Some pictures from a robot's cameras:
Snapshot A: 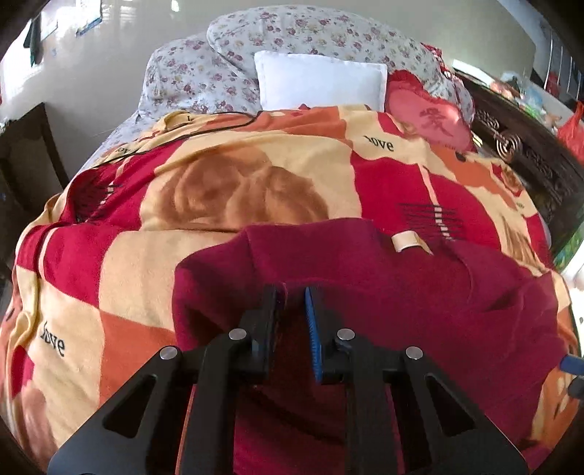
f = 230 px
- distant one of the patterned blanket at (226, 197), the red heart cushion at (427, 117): the red heart cushion
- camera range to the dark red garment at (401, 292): 13.4 cm
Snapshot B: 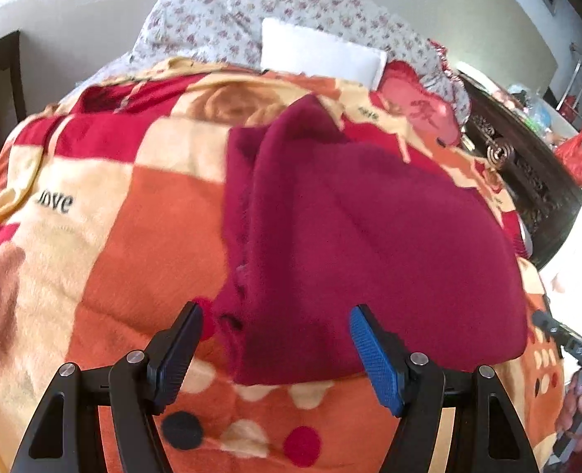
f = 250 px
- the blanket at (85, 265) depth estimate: 14.1 cm
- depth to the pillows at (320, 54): 59.9 cm
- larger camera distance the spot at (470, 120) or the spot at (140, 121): the spot at (470, 120)
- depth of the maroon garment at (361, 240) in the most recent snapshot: 18.5 cm
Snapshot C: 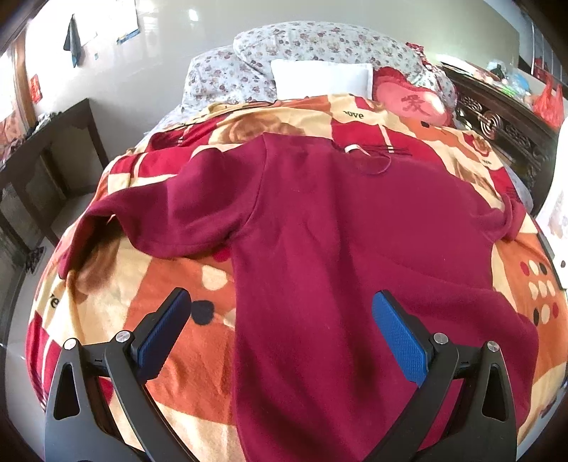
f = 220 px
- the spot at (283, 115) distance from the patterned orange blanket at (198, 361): 45.2 cm
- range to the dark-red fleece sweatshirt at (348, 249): 23.3 cm
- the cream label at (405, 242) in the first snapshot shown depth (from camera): 18.5 cm
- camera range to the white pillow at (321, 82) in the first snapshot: 50.0 cm
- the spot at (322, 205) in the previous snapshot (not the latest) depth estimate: 18.8 cm
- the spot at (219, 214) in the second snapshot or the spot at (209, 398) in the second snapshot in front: the spot at (209, 398) in the second snapshot
